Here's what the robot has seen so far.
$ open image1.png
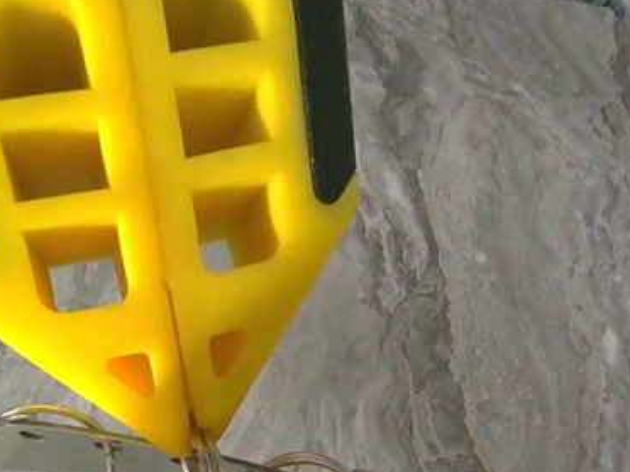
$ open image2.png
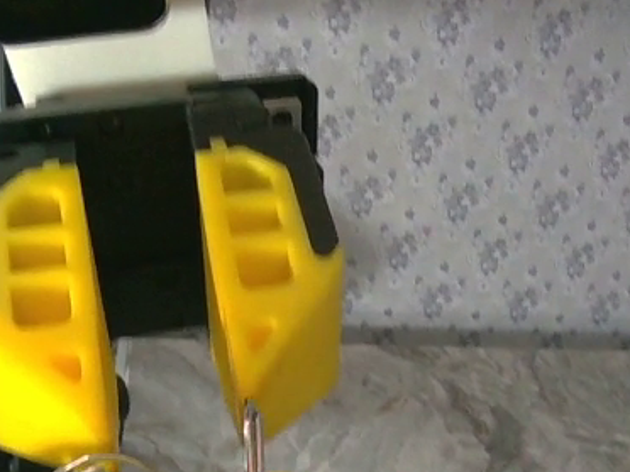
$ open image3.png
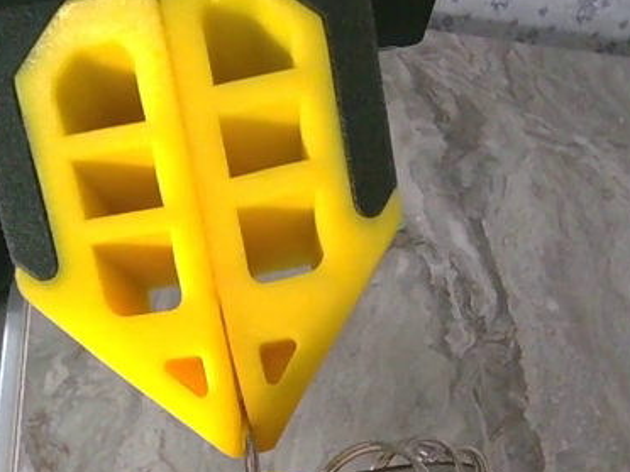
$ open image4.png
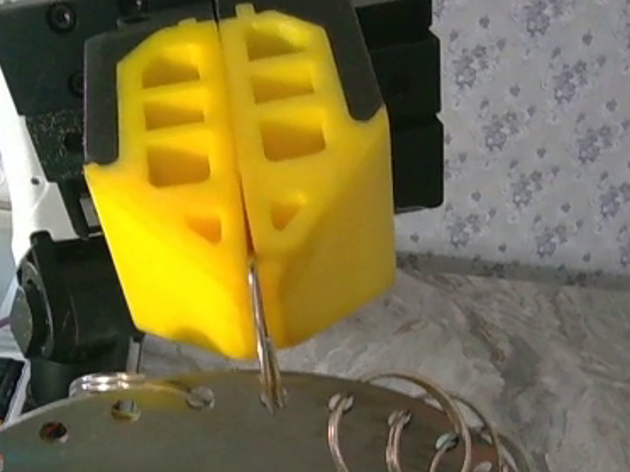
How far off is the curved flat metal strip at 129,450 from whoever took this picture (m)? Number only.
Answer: 0.111
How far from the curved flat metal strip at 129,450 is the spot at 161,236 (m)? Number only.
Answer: 0.040
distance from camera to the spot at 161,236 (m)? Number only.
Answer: 0.099
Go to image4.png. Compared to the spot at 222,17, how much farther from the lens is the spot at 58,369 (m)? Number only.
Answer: 0.290
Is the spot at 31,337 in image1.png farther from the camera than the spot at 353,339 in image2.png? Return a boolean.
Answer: False
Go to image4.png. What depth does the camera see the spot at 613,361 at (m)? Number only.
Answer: 0.698
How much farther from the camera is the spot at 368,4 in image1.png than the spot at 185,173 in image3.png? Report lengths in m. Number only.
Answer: 0.574
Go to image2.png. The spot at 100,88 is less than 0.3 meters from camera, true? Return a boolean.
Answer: True
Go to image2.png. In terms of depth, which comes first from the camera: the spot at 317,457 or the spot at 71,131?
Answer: spot at 71,131
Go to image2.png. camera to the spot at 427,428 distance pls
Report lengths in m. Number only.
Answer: 0.640
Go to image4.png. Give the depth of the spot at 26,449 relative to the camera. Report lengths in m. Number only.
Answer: 0.115
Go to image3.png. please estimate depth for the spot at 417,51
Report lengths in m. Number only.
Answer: 0.690
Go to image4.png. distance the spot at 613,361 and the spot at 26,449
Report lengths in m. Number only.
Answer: 0.689
